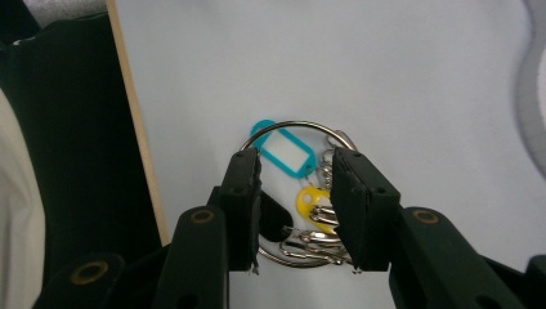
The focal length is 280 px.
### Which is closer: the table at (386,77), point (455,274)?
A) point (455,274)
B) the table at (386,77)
A

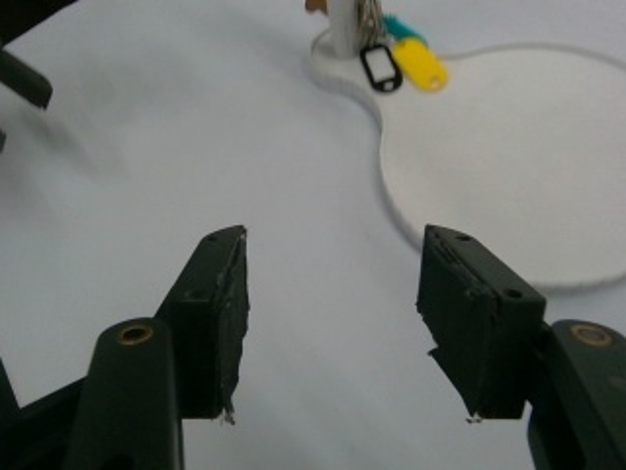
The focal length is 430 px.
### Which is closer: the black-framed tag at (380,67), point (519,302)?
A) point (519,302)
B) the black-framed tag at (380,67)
A

